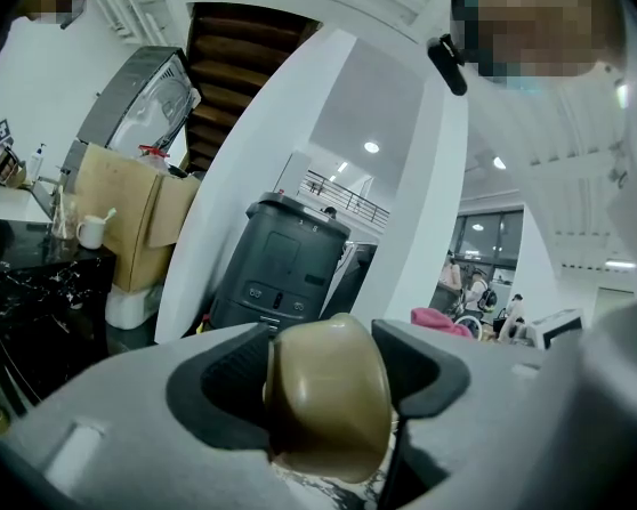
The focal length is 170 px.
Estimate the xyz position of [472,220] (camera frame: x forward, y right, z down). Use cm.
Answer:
(501.6, 569.5, -118.2)

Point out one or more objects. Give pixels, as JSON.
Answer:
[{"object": "bowl", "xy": [330, 393]}]

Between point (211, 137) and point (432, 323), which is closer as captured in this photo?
point (432, 323)

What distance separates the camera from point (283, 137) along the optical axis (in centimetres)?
119.0

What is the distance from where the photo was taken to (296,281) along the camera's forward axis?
86.1 centimetres

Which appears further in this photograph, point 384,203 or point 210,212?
point 384,203

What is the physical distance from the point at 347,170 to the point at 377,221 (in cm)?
217.4

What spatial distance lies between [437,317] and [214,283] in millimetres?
1285

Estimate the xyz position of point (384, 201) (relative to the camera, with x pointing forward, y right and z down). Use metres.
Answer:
(5.749, 2.355, -1.912)

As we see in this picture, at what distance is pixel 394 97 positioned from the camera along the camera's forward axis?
3.061 meters

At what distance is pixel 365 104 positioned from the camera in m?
3.561

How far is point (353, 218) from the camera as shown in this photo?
224.92 inches

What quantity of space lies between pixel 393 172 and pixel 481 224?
3.698 m

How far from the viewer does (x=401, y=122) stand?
368.6 cm

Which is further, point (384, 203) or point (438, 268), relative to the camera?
point (384, 203)

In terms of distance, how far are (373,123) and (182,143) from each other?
4.825 meters

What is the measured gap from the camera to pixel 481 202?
4.352 metres

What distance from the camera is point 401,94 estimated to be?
9.494ft
